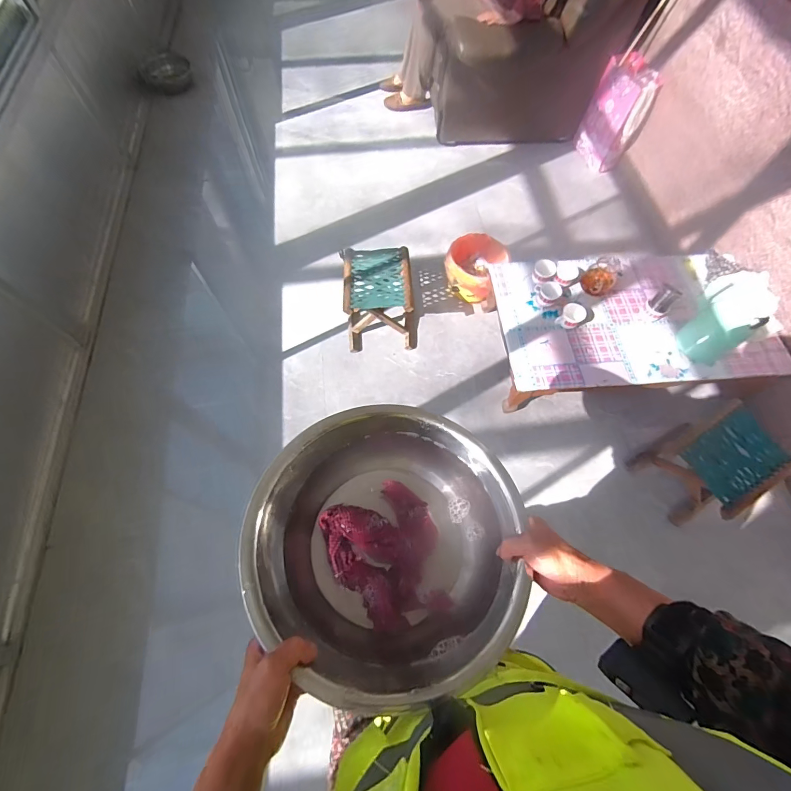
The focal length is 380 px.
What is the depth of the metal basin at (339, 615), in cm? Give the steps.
Edge pixels: (384, 406), (384, 714)
Actual size ≈ 38.6 cm
Size in pixels = 714 - 406 = 308 px
Distance from the camera = focal length × actual size / size in pixels = 380 × 38.6 / 308 = 47.6 cm
